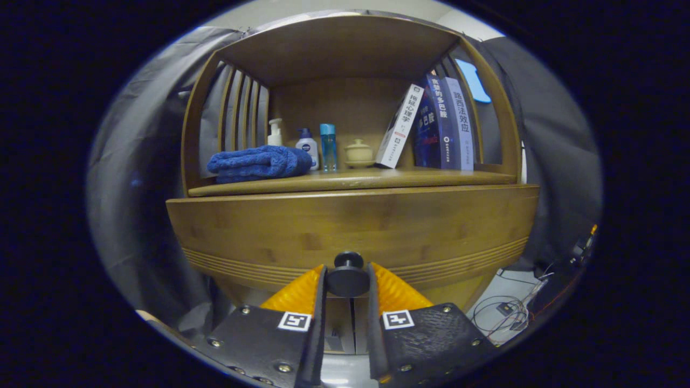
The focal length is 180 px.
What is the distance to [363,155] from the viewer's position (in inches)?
16.38

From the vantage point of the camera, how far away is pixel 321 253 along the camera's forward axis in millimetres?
162

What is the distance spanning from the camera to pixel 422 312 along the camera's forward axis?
6.4 centimetres

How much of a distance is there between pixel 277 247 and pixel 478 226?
0.702 ft

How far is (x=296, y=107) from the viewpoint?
19.13 inches

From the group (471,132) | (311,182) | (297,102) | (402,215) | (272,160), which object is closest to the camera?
(402,215)

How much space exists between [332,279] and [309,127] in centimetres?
52.0

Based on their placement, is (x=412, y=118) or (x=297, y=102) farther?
(x=297, y=102)

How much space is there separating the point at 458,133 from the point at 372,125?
0.928ft

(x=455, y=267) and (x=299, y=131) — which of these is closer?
(x=455, y=267)

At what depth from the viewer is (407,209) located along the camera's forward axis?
0.493 feet

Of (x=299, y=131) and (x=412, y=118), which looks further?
(x=299, y=131)

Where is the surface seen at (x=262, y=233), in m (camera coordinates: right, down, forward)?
(-0.089, 0.038, 0.161)

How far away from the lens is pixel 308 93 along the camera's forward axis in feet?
1.548

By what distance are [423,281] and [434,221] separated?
0.263 feet

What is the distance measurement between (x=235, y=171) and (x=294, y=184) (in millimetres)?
148

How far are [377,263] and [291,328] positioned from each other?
0.390ft

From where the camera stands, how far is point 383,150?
15.47 inches

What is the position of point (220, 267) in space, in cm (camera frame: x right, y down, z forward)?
(-17.4, 10.2, 17.2)

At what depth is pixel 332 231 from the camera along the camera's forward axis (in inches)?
6.19

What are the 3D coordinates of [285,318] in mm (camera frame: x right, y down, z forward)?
(-32, 66, 63)

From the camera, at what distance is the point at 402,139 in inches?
13.56

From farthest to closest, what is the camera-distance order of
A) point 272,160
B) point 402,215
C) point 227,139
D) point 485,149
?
point 485,149
point 227,139
point 272,160
point 402,215
